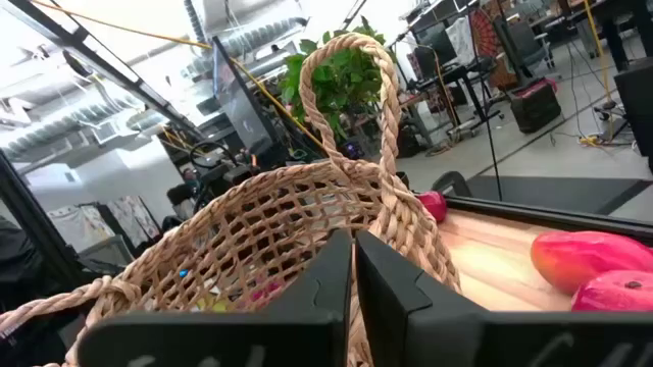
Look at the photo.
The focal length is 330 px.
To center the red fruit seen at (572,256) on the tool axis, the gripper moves 0.230 meters to the right and 0.119 meters down.
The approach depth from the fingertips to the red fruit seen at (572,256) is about 0.177 meters.
